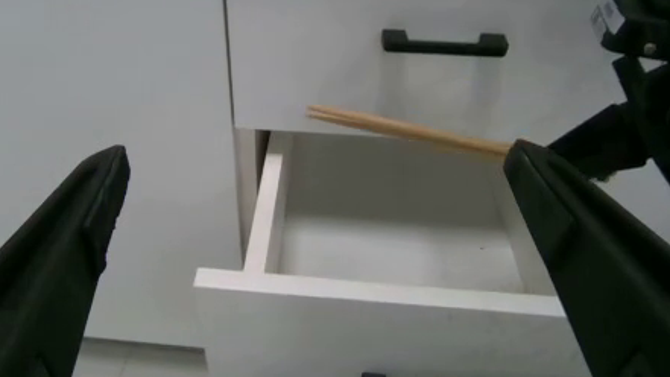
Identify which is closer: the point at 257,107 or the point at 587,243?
the point at 587,243

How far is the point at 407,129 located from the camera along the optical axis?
465 mm

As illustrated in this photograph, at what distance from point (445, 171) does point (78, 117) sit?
48.8 centimetres

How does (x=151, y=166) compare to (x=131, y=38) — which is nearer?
(x=131, y=38)

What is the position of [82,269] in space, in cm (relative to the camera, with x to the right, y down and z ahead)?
(-5.2, 1.7, 9.7)

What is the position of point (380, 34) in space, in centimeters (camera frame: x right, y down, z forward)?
(3.8, -13.2, 43.2)

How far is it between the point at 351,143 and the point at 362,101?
0.923 feet

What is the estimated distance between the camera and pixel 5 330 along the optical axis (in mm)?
69

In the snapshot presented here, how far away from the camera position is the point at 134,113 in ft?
1.58

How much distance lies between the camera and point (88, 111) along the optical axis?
0.48m

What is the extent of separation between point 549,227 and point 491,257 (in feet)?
1.75

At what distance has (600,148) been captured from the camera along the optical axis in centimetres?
35.9

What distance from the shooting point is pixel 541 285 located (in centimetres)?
55.8

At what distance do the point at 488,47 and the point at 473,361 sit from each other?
25.5 cm

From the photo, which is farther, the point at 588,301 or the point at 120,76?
the point at 120,76

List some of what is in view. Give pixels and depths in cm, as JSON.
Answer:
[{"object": "drawer", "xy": [388, 298], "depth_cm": 36.3}]

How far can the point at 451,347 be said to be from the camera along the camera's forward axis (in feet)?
1.30

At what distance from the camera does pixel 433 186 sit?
2.323 ft
